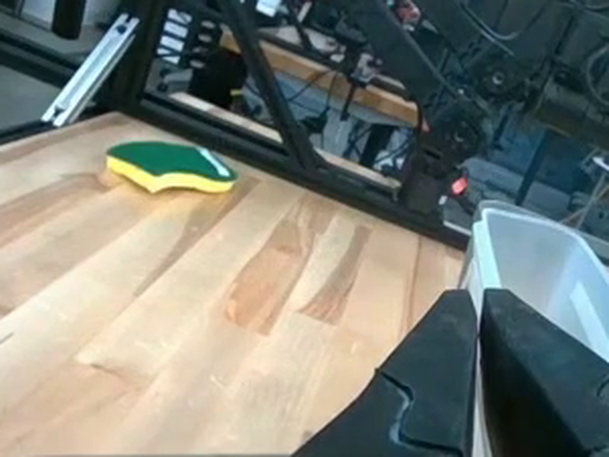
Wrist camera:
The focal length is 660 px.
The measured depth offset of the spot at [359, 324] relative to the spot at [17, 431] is 7.5 inches.
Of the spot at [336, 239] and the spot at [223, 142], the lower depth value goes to the spot at [336, 239].
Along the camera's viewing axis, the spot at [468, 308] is 3.7 inches out.
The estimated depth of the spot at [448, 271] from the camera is 26.9 inches.
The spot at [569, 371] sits 2.8 inches from the camera.
